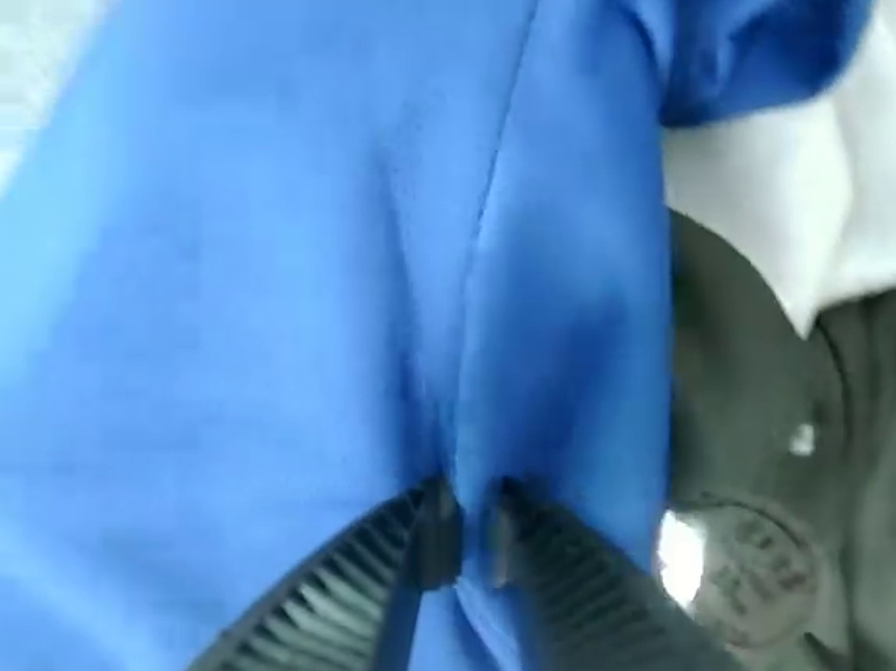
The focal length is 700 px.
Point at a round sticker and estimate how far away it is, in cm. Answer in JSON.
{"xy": [756, 571], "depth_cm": 11.9}
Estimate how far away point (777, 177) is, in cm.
12.6
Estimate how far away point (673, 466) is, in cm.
11.8
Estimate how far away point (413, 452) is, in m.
0.13
